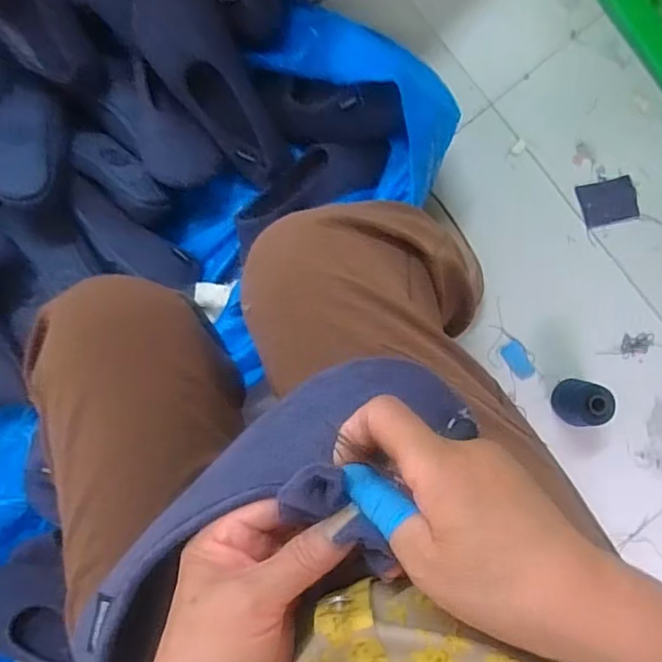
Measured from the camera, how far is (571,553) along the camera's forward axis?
0.676 feet

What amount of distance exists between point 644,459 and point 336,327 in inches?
24.78

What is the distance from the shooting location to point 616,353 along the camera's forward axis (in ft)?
2.561

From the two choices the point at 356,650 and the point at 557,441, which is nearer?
the point at 356,650

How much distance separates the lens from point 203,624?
24.2 centimetres

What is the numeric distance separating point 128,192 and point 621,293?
2.249 ft

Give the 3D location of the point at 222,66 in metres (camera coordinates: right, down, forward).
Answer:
(-0.128, -0.324, 0.783)

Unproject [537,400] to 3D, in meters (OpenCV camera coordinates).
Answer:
(0.296, 0.100, 0.783)

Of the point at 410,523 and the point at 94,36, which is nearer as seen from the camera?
the point at 410,523

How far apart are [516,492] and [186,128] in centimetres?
75.1

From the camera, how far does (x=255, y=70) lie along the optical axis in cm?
80.0

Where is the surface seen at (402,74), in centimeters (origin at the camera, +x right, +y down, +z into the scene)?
(7.9, -26.6, 63.5)

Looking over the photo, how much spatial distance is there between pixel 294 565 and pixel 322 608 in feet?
0.149

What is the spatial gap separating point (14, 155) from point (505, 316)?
2.138ft

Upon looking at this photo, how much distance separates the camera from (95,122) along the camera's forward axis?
84.3 centimetres

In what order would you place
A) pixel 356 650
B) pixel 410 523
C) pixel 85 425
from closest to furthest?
pixel 410 523 → pixel 356 650 → pixel 85 425

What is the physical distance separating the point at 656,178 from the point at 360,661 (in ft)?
2.595

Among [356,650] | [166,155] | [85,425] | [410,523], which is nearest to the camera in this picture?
[410,523]

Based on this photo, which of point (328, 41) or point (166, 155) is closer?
point (328, 41)

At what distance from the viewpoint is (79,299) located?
0.402m

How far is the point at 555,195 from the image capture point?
81.4 centimetres

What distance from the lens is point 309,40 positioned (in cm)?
77.5

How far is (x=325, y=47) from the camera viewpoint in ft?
2.467
